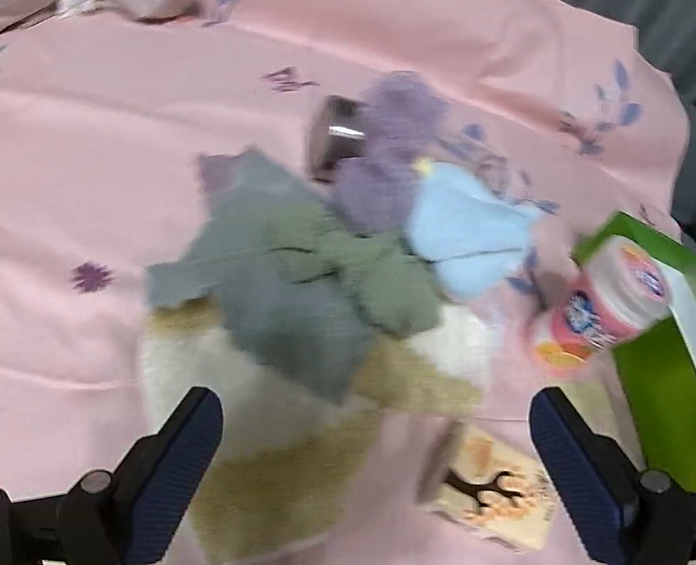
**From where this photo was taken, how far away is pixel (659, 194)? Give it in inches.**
About 25.6 inches from the camera.

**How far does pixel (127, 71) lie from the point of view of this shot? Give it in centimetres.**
About 31.8 centimetres.

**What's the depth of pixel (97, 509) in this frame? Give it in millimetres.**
About 63 millimetres from the camera.

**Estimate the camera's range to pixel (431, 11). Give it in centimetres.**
About 47.8 centimetres from the camera.

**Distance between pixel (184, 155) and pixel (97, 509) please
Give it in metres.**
Looks like 0.270 metres.

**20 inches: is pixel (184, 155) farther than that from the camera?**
no

